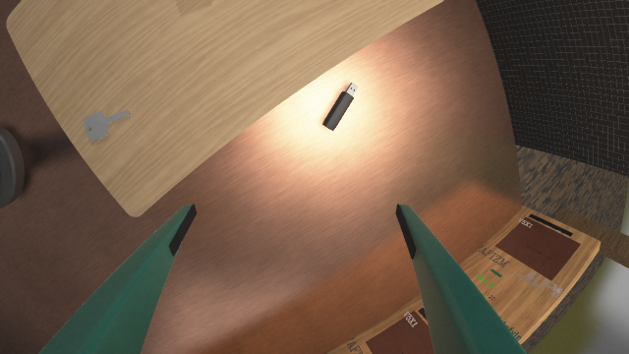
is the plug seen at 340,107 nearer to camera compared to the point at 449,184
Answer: Yep.
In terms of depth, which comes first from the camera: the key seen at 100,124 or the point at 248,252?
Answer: The key seen at 100,124.
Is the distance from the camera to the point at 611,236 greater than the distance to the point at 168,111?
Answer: Yep.
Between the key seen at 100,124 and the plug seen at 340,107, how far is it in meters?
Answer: About 0.234 meters.
